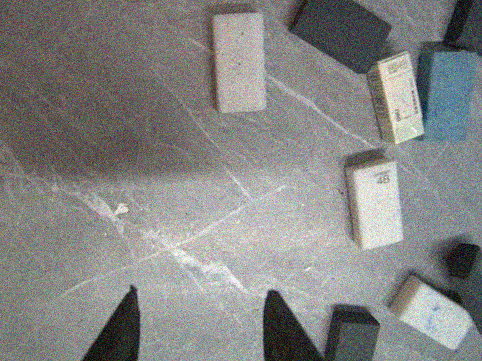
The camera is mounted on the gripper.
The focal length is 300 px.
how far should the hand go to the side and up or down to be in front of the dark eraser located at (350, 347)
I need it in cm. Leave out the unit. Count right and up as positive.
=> 8.5, -9.1
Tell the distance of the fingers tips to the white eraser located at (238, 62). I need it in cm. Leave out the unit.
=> 10.0
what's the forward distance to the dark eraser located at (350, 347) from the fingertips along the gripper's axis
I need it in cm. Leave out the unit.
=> 4.1
